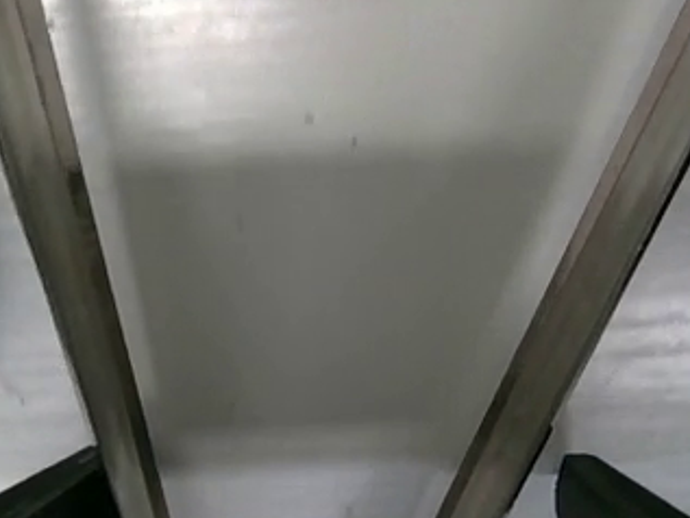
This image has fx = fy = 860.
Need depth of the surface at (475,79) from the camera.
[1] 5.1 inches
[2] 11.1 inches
1
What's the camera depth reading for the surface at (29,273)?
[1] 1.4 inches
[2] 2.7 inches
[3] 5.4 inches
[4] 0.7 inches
3
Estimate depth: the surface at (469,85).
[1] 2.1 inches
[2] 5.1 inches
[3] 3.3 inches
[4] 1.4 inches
2
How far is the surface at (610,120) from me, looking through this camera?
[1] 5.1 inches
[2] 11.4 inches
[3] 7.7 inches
1
